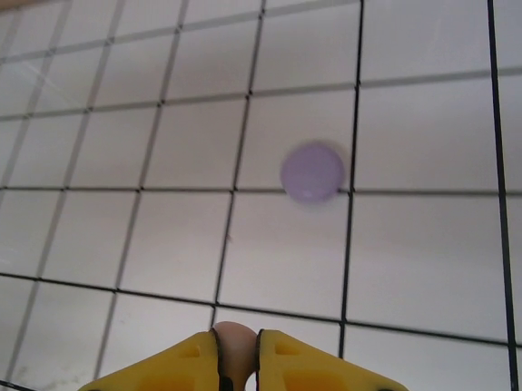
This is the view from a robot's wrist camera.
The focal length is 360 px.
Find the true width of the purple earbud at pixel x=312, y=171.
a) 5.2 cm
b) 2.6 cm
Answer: a
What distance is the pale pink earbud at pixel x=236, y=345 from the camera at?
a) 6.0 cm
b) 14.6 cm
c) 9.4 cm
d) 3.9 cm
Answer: c
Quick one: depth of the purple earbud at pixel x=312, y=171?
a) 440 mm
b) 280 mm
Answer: b
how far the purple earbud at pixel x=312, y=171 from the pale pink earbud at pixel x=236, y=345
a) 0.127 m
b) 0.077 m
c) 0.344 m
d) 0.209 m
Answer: d
